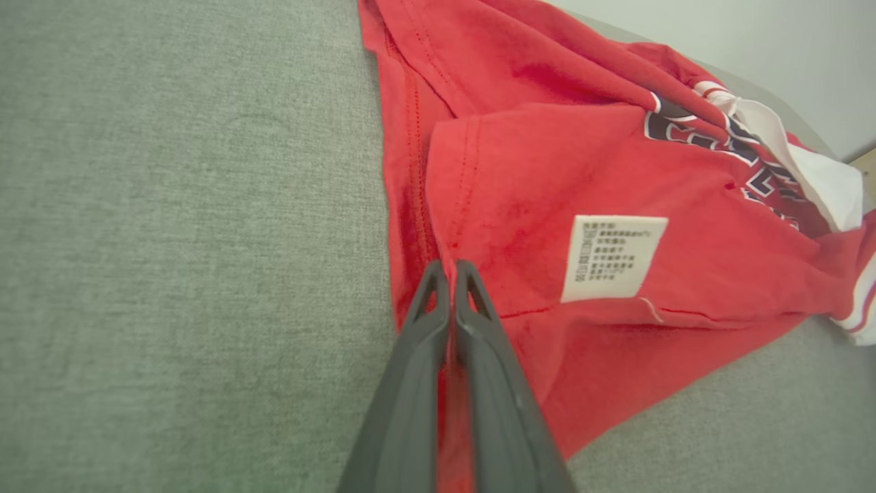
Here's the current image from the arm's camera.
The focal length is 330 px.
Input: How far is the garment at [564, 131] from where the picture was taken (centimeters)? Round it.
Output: 15 centimeters
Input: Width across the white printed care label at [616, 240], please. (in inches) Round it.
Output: 1 inch
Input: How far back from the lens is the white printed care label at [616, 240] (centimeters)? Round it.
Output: 10 centimeters
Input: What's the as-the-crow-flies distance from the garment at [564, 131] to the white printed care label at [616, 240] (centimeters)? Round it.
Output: 7 centimeters
